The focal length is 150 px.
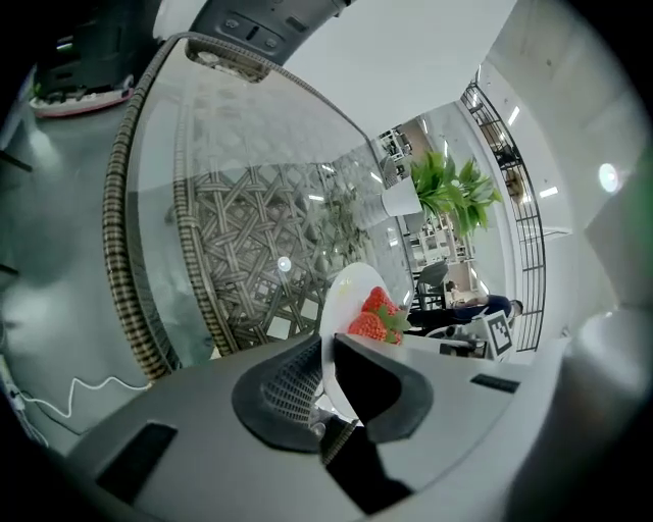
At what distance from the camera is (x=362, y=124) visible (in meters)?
1.980

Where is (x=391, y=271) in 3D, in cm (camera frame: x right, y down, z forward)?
(16.3, 2.9, 38.3)

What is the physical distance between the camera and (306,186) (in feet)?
0.650

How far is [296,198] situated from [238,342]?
16.4cm

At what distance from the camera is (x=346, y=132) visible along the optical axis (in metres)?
0.354

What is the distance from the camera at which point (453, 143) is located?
10.207ft

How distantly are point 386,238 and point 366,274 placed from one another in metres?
0.289

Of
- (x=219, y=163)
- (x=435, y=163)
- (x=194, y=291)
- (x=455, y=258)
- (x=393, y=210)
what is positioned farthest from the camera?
(x=455, y=258)

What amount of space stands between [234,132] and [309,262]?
0.557 ft

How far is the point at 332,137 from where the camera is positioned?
0.935 ft

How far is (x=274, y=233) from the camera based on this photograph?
0.149 m

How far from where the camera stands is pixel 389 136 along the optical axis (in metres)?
4.582

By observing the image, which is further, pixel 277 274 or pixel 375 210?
pixel 375 210

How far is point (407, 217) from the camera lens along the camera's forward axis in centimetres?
126.4

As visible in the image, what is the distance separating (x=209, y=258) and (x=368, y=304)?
13.8 centimetres

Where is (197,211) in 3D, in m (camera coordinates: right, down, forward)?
(-0.099, -0.037, 0.093)

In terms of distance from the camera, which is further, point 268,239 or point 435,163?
point 435,163

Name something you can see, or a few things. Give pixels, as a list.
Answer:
- plate [347, 297]
